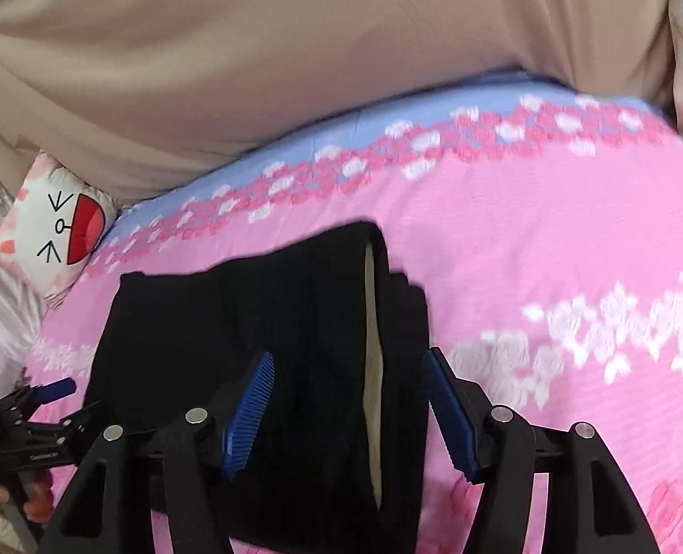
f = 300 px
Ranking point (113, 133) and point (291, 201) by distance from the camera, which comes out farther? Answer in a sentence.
Point (113, 133) is more distant.
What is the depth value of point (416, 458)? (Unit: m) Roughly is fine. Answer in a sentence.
Point (416, 458) sits about 0.12 m away.
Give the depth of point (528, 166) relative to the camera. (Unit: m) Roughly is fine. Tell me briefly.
0.23 m, roughly.
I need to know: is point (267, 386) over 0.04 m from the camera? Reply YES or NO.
YES.
